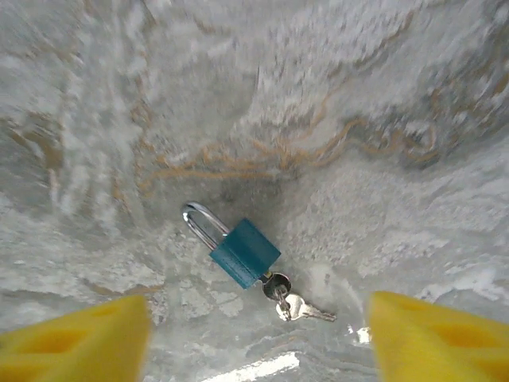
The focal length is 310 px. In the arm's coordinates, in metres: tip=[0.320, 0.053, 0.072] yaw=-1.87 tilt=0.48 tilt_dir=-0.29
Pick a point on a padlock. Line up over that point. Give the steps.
Padlock: at (244, 253)
Going straight down, the gripper lands at: (259, 274)
Gap right in the image ≈ -0.006 m
Gap up in the image ≈ 0.010 m
Image right, in the arm's axes = (cos(yaw), sin(yaw)) = (cos(-1.87), sin(-1.87)) = (-0.295, -0.956)
Image up, in the arm's axes = (-sin(yaw), cos(yaw)) = (0.956, -0.295)
Move = gap right × image right + gap up × image up = -0.006 × (-0.295, -0.956) + 0.010 × (0.956, -0.295) = (0.011, 0.003) m
New position = tip + move = (0.320, 0.053) + (0.011, 0.003) = (0.331, 0.056) m
Length of the move = √(0.011² + 0.003²) = 0.011 m
Lined up before moving (within 0.02 m)? 0.011 < 0.02, so yes
